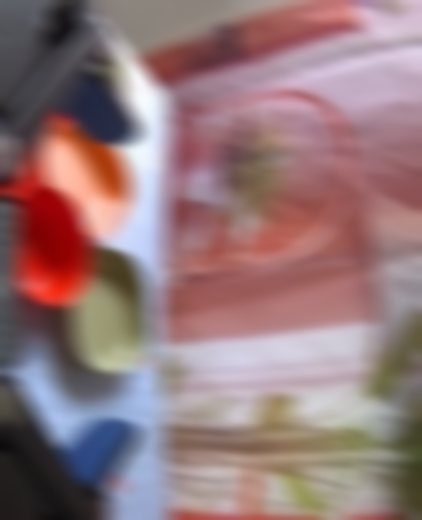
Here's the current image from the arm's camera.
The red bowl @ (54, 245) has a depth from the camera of 428 mm.
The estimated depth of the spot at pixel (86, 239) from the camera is 432 mm.
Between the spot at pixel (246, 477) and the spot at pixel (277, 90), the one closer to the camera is the spot at pixel (246, 477).
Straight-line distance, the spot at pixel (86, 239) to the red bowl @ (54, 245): 35 mm.
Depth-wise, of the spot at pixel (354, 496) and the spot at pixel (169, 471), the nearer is the spot at pixel (354, 496).
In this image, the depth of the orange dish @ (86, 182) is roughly 522 mm.
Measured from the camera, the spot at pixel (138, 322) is 547 mm away.
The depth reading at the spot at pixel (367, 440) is 524 mm.
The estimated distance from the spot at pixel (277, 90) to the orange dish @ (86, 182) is 524 mm.
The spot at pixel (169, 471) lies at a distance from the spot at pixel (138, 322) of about 280 mm.
